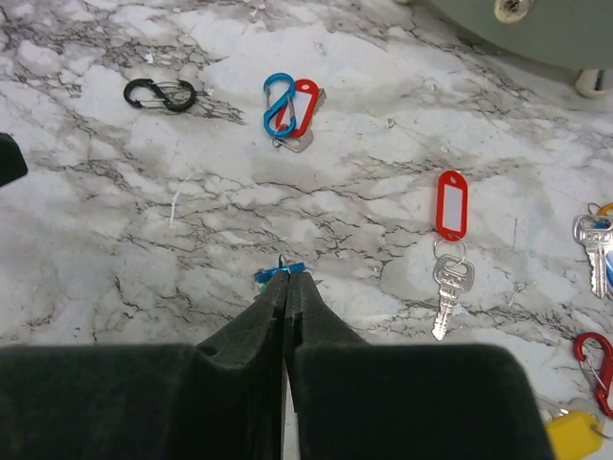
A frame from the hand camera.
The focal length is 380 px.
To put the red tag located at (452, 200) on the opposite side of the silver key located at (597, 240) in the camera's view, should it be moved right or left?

Right.

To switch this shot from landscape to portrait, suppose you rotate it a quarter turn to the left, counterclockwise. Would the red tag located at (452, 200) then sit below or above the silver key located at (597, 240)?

Below.

